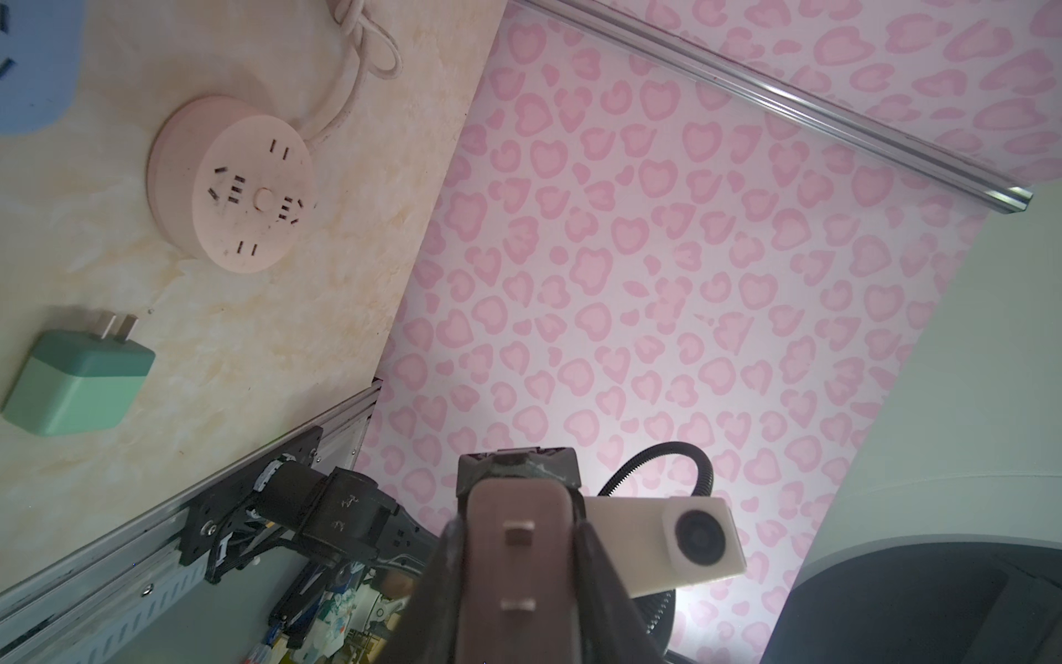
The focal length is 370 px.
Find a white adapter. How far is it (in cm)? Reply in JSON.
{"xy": [230, 167], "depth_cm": 21.9}
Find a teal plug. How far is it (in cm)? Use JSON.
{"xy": [83, 374], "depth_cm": 18.8}
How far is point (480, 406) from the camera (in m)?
0.76
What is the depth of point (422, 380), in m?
0.76
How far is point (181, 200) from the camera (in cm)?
20.6
